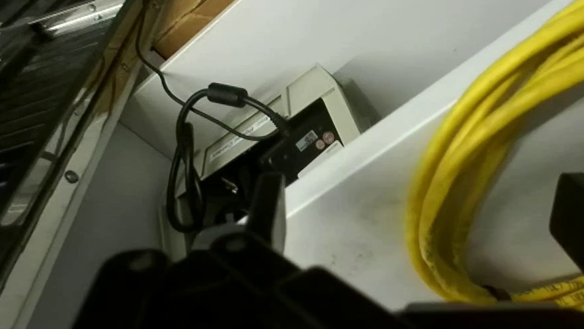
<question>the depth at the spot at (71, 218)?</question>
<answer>Around 39.7 centimeters</answer>
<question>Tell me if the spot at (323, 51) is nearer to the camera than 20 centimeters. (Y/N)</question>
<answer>N</answer>
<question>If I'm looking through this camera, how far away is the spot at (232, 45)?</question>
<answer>Around 49.9 centimeters</answer>
